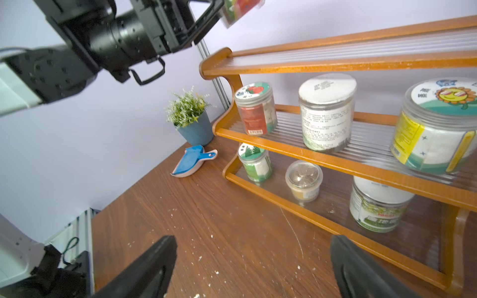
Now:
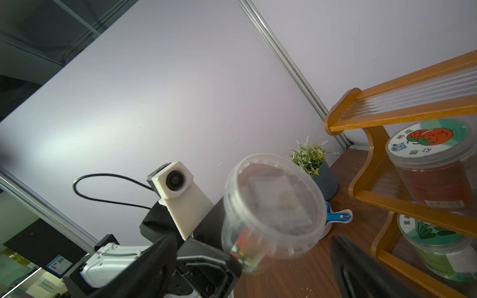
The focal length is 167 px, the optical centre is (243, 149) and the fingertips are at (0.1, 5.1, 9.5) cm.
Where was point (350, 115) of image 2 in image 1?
[220, 66]
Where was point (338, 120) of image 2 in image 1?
[211, 68]
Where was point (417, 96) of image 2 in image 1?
[261, 61]
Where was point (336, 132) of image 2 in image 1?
[207, 76]
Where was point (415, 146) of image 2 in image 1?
[247, 94]
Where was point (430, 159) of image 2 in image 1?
[250, 100]
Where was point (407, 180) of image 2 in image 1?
[242, 117]
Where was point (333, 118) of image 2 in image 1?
[206, 65]
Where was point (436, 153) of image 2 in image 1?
[252, 97]
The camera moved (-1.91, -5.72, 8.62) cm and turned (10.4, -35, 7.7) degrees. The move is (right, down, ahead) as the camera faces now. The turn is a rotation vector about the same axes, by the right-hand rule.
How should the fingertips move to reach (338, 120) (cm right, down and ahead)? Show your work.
Same point in image 1: (211, 68)
Lens distortion: small
Corrected for the turn = (211, 68) rotated by (-10.4, 35, -7.7) degrees = (307, 98)
Disparity in x = 307 - 338 = -31 px
Pixels from centre = 307 - 243 = 64 px
Depth = (focal length · move right - pixels from centre · move ahead) / disparity = (167 · (-1.91) - 64 · 8.62) / (-31) = (-318.97 - 551.68) / (-31) = -870.65 / (-31) = 28.1 cm
Right of the camera ≈ 15.9 cm
Down from the camera ≈ -4.5 cm
From the fingertips = (right, down, depth) - fingertips = (15.9, -4.5, 28.1) - (0.1, 5.1, 9.5) = (15.8, -9.6, 18.6) cm
Would the fingertips close on that exact spot? no
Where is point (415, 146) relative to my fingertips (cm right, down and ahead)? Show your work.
Same point in image 1: (247, 94)
Lens distortion: small
Corrected for the turn = (247, 94) rotated by (-10.4, 35, -7.7) degrees = (355, 111)
Disparity in x = 355 - 415 = -60 px
Pixels from centre = 355 - 243 = 112 px
Depth = (focal length · move right - pixels from centre · move ahead) / disparity = (167 · (-1.91) - 112 · 8.62) / (-60) = (-318.97 - 965.44) / (-60) = -1284.41 / (-60) = 21.4 cm
Right of the camera = (x - centre x) · depth / focal length = (415 - 243) · 21.4 / 167 = 22.0 cm
Down from the camera = (y - centre y) · depth / focal length = (146 - 149) · 21.4 / 167 = -0.4 cm
From the fingertips = (right, down, depth) - fingertips = (22.0, -0.4, 21.4) - (0.1, 5.1, 9.5) = (21.9, -5.5, 11.9) cm
Would the fingertips close on that exact spot? no
